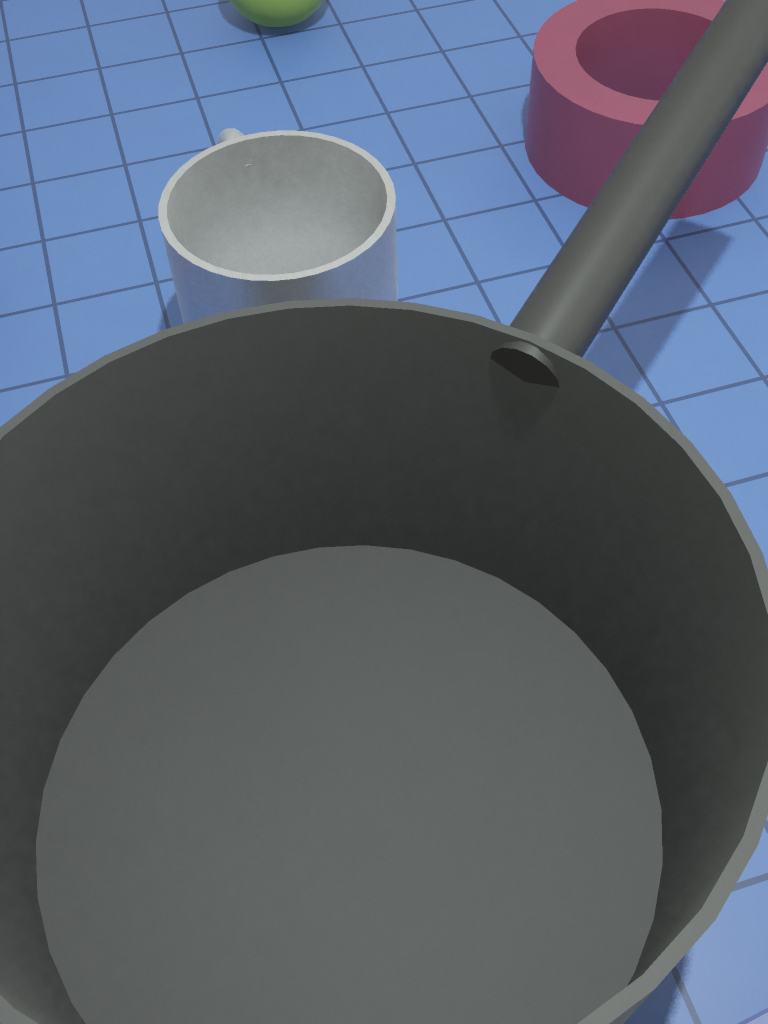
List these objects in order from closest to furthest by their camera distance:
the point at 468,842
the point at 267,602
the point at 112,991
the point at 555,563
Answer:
1. the point at 112,991
2. the point at 468,842
3. the point at 555,563
4. the point at 267,602

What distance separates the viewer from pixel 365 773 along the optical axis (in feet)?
1.091

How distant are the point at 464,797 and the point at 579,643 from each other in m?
0.066

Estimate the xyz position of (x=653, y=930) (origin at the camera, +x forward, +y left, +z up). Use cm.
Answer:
(29.3, -7.3, -11.4)

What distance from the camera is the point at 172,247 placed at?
14.58 inches

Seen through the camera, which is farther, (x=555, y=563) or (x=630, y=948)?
(x=555, y=563)

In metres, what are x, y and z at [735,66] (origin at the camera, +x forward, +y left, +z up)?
(0.326, -0.106, 0.135)

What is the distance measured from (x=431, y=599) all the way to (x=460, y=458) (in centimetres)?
5.8

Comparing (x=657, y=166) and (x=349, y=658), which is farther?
(x=349, y=658)

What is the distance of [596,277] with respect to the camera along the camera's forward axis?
0.971ft

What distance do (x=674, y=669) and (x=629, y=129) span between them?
10.27 inches

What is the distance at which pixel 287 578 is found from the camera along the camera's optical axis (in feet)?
1.233

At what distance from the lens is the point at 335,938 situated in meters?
0.304

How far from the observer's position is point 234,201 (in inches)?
16.68

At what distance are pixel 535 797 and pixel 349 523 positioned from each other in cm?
11.1

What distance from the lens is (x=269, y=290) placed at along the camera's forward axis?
36.2cm

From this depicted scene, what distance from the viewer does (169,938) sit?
305mm

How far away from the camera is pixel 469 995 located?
294 mm

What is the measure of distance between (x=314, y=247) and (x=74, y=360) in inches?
4.33

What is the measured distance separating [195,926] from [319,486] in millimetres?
140

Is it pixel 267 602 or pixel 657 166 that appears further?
pixel 267 602

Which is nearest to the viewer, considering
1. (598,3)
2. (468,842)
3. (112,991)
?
(112,991)

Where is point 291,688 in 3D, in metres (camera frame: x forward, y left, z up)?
(0.350, 0.030, -0.057)
